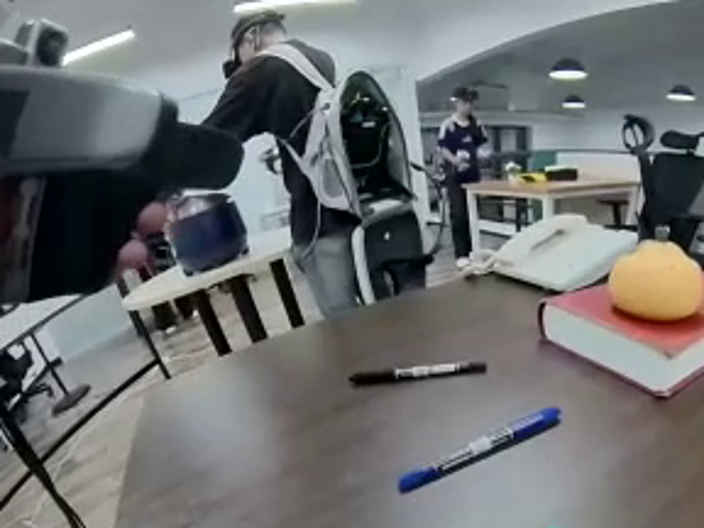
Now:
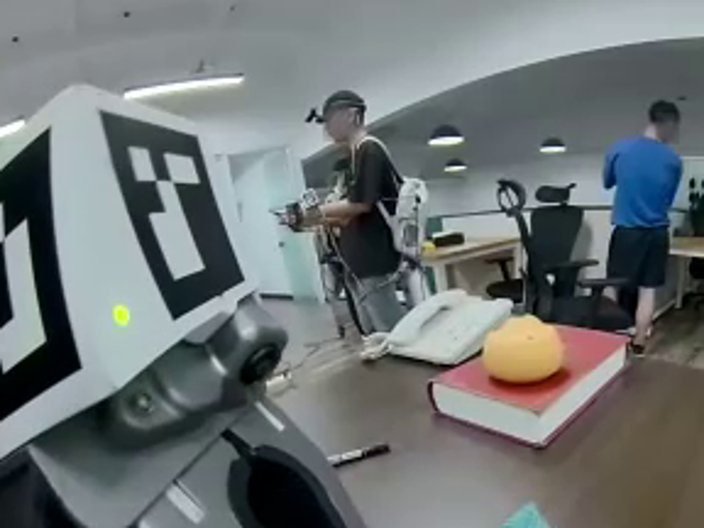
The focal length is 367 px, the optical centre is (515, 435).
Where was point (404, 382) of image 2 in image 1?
[508, 303]
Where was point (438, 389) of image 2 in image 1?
[551, 312]
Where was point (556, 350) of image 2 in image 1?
[697, 288]
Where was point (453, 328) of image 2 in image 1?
[569, 254]
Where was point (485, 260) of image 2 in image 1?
[597, 200]
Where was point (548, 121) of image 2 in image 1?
[679, 67]
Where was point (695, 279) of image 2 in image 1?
out of view
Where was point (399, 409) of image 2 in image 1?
[501, 330]
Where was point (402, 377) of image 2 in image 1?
[506, 298]
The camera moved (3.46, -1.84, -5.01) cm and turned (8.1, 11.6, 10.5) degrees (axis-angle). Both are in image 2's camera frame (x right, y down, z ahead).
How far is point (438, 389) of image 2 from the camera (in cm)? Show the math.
Match in image 1: (551, 312)
Lens distortion: small
Without the rotation = (551, 312) rotated by (-8.1, -11.6, -10.5) degrees = (459, 369)
Disparity in x = 459 - 438 = 21 px
Pixels from centre = 459 - 515 = -56 px
Depth = (focal length * move right - pixels from centre * move ahead) / disparity = (367 * 3.46 - (-56) * (-5.01)) / 21 = (1269.82 - 280.56) / 21 = 989.26 / 21 = 47.1 cm
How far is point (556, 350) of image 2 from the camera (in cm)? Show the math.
Match in image 1: (697, 288)
Lens distortion: too large to triangulate
Estimated depth ~ 43.0 cm
